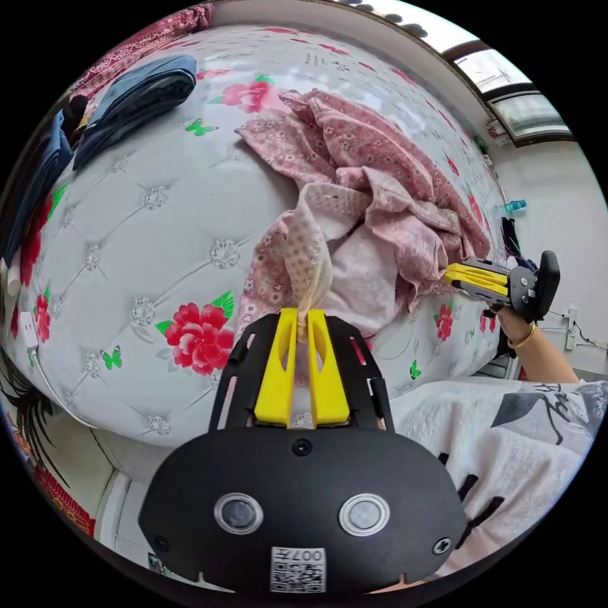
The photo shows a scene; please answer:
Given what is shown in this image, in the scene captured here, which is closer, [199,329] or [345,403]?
[345,403]

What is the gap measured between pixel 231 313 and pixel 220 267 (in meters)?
0.047

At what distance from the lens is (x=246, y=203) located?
0.541ft

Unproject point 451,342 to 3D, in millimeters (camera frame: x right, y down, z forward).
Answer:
(299, 66, 293)

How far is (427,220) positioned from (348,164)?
0.117 metres

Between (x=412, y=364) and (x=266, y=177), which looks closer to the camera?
(x=266, y=177)

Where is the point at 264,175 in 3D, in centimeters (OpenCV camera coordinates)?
(-4.8, -15.5, 16.8)

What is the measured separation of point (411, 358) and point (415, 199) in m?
0.234

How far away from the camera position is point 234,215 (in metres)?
0.162

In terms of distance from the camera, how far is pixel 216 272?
6.33 inches

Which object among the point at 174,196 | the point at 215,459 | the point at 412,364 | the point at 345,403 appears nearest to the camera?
the point at 215,459

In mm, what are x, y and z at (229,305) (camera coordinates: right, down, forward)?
(-76, -5, 167)

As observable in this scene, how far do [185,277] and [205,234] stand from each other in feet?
0.156

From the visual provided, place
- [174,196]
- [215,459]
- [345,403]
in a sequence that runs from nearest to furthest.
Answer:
[215,459], [345,403], [174,196]

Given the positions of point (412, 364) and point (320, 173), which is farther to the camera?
point (412, 364)

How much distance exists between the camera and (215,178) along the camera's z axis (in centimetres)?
15.1

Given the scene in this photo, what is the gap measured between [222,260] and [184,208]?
7.5 centimetres

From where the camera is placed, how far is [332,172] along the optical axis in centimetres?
16.7

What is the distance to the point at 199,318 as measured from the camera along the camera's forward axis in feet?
0.516

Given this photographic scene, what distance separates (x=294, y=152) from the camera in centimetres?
16.1

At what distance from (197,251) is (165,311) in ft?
0.224

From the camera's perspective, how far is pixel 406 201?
0.511ft

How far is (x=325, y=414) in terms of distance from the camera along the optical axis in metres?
0.061
